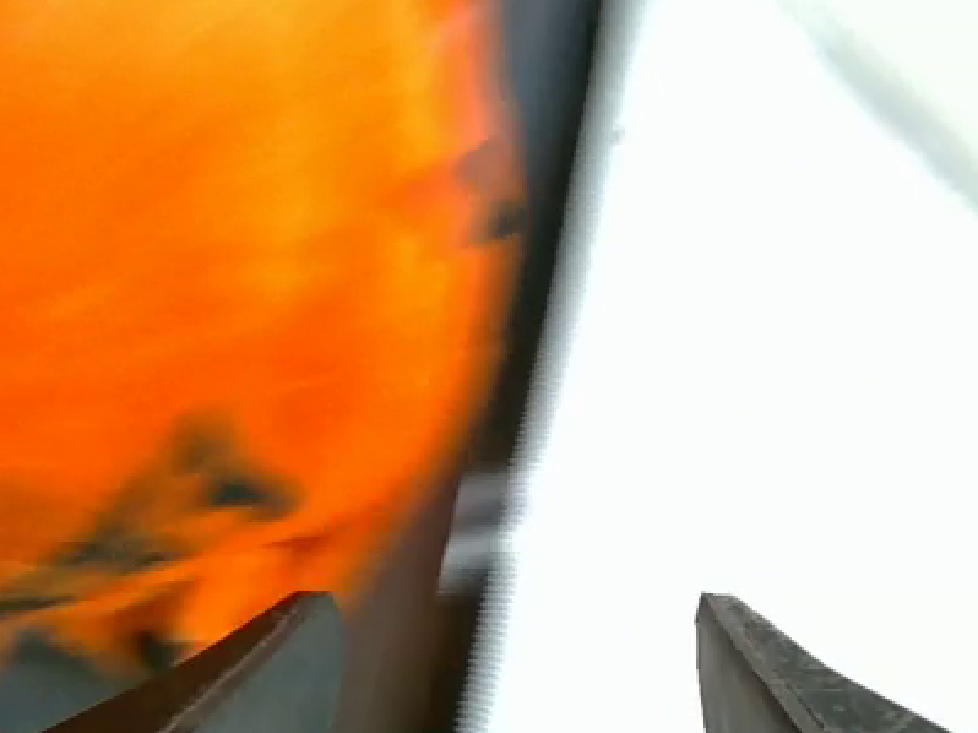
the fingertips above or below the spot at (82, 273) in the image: Below
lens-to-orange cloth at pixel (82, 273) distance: 4.7 inches
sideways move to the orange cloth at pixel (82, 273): Left 2.1 inches
